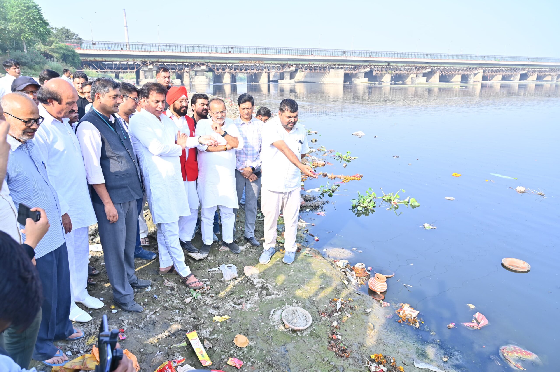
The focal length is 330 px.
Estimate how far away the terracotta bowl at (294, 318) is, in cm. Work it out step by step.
Edges: (281, 318), (311, 318)
Real size ≈ 29.0 cm
Apparent size = 311 − 281 = 30 px
Depth = focal length × real size / apparent size = 330 × 29.0 / 30 = 319.0 cm
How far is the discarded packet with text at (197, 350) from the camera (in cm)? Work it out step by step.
Edges: (190, 332), (207, 365)
Real size ≈ 31.7 cm
Apparent size = √((207 − 190)² + (365 − 332)²) = 37 px
Depth = focal length × real size / apparent size = 330 × 31.7 / 37 = 282.7 cm
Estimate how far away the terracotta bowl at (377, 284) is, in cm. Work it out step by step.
Edges: (377, 273), (377, 292)
Real size ≈ 23.8 cm
Apparent size = 292 − 273 = 19 px
Depth = focal length × real size / apparent size = 330 × 23.8 / 19 = 413.4 cm
